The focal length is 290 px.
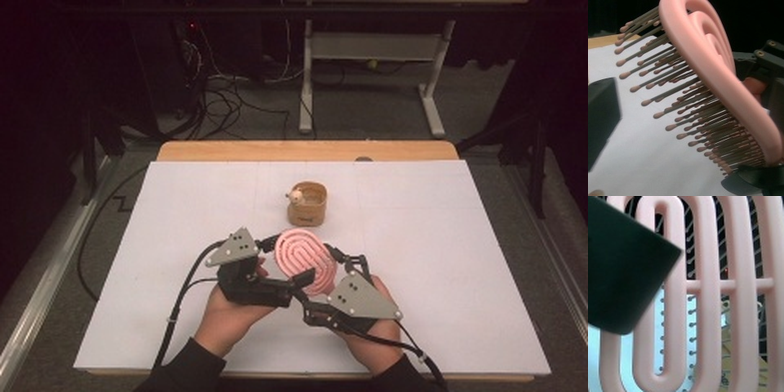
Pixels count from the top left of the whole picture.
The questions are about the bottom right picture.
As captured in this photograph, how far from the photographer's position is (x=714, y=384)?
0.08 m

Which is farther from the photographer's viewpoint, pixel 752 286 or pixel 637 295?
pixel 752 286

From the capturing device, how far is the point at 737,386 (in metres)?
0.08

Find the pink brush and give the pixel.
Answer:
(663,300)

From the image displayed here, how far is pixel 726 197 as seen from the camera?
89mm

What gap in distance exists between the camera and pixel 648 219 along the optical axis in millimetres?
82

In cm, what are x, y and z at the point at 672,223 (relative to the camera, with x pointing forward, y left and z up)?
(8.3, 0.4, 2.0)

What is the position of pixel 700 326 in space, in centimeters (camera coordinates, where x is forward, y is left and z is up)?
(7.8, -0.3, -0.8)

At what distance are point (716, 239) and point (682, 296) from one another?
20 millimetres

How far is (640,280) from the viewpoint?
0.06m

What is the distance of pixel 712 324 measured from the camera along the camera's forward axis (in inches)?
3.05

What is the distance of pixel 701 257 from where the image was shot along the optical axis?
0.08 meters

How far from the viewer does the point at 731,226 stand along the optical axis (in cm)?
8.6

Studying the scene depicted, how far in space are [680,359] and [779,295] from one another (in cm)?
3.0

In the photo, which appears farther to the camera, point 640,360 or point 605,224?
point 640,360

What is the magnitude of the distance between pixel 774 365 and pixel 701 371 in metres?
0.02
